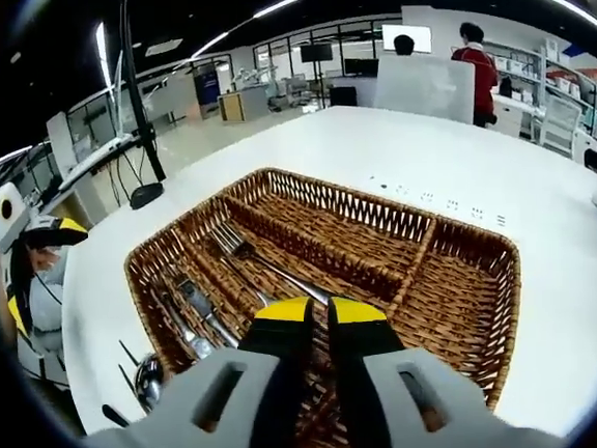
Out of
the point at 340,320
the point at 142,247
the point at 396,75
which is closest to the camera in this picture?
the point at 340,320

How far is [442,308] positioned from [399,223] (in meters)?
0.10

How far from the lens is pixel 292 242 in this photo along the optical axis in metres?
0.23

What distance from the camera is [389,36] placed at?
167.2cm

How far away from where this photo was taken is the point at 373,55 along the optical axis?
11.348 ft

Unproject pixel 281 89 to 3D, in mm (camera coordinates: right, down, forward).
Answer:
(-463, -3187, 4551)

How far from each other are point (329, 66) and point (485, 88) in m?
4.10

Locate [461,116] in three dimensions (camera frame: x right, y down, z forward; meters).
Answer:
(0.632, -0.408, 0.604)

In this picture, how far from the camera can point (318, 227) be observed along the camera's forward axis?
0.27 m

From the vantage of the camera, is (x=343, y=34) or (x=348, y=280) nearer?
(x=348, y=280)

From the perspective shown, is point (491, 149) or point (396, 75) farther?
point (396, 75)

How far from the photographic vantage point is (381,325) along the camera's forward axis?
0.270ft

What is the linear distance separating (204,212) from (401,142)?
0.46m

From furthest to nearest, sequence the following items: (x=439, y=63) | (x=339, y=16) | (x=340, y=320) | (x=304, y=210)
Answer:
(x=339, y=16), (x=439, y=63), (x=304, y=210), (x=340, y=320)

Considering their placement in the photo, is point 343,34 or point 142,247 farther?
point 343,34

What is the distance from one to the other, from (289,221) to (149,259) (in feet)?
0.64

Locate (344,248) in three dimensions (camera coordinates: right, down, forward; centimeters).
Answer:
(5.0, 2.7, 23.7)

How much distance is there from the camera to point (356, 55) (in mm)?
3677

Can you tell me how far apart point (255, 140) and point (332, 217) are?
0.44 meters

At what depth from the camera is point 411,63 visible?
2.077 feet

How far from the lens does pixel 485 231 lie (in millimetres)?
153

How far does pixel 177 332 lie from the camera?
178mm

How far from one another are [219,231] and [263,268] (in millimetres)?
97
